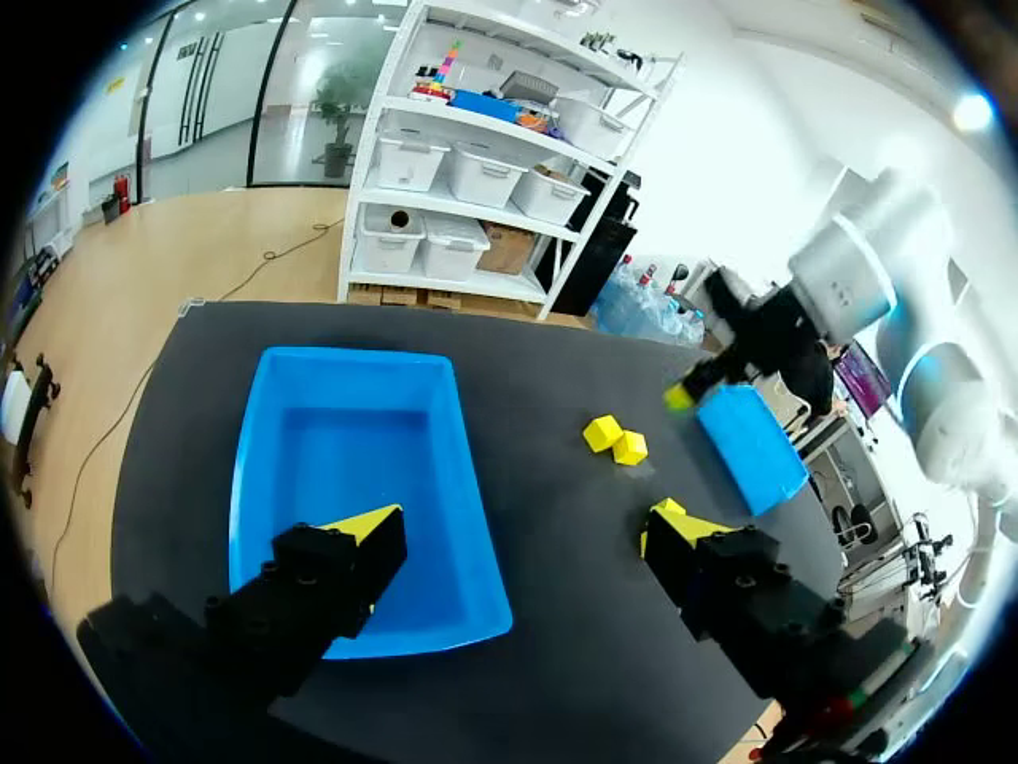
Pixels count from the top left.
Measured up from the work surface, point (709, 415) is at 3 cm.
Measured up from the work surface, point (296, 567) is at 19 cm.
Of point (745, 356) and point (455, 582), point (455, 582) is lower.
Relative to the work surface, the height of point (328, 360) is 7 cm.
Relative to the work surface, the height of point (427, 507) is 0 cm.
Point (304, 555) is 19 cm above the work surface.
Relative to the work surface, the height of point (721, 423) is 4 cm.
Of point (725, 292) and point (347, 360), point (725, 292) is higher.
